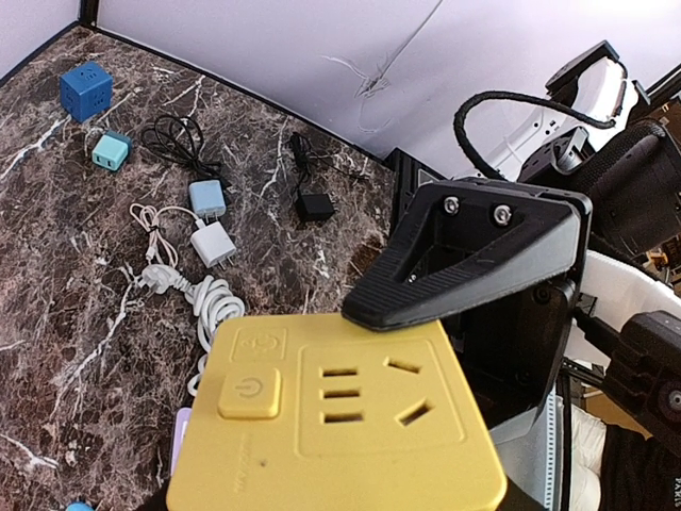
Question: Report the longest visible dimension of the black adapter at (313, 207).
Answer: 5.6 centimetres

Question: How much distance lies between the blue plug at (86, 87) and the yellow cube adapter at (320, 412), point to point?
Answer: 52.7 centimetres

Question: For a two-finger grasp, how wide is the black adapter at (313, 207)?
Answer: 4.0 centimetres

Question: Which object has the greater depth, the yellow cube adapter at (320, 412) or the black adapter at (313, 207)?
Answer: The black adapter

